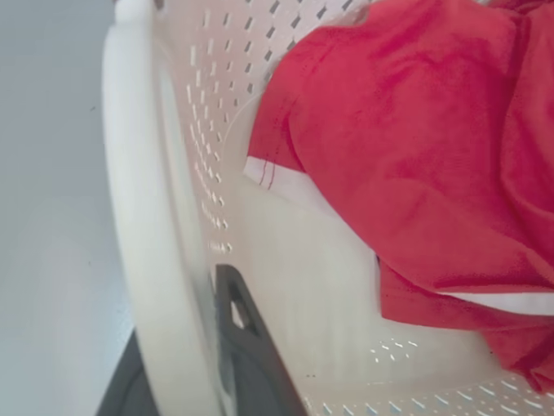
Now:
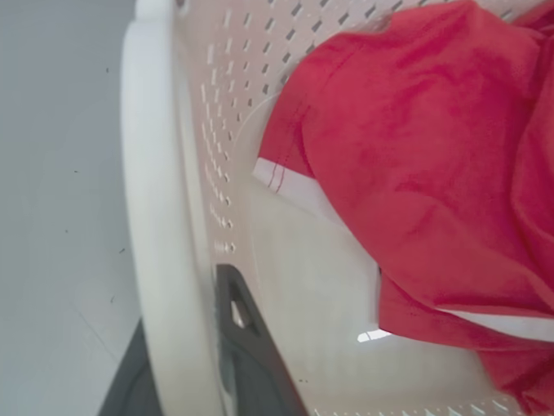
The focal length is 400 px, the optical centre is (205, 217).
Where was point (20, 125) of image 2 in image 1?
[17, 10]
